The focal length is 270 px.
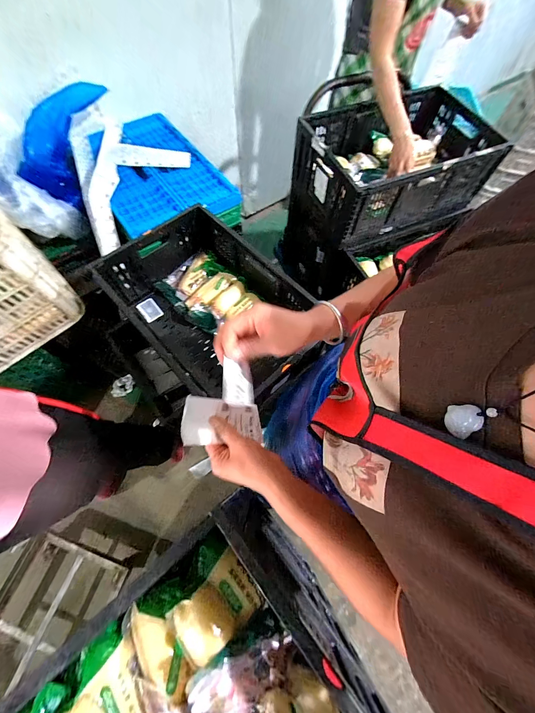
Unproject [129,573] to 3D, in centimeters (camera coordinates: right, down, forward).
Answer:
(-54.0, 84.8, 107.2)

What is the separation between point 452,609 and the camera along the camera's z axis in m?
0.165

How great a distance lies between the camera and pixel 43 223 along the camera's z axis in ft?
2.878

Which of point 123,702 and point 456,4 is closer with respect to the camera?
point 123,702

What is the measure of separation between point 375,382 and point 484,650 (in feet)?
0.550

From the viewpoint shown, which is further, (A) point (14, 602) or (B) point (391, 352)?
(A) point (14, 602)

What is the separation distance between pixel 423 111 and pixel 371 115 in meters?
0.181

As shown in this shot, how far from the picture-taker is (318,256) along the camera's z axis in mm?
1159

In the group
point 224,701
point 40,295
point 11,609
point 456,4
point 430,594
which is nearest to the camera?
point 430,594

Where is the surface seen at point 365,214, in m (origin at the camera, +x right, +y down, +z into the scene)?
(0.310, -0.450, 0.868)

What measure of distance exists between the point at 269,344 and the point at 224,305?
0.595 meters

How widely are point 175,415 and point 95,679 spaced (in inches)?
23.57

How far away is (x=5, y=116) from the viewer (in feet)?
3.048

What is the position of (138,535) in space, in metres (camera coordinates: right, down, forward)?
(-0.572, 0.790, 1.212)

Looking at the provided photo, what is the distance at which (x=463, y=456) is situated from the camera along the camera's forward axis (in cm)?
17.3

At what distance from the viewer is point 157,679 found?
388 millimetres

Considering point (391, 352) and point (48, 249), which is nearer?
point (391, 352)

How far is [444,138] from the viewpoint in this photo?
93.3 cm

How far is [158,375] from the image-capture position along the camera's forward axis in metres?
1.049

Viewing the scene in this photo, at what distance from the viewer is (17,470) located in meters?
0.505

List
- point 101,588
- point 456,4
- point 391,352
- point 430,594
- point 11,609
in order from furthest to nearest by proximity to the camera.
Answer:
point 101,588, point 11,609, point 456,4, point 391,352, point 430,594

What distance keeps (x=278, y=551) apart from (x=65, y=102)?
1.476 m

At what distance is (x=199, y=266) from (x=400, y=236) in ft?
2.486
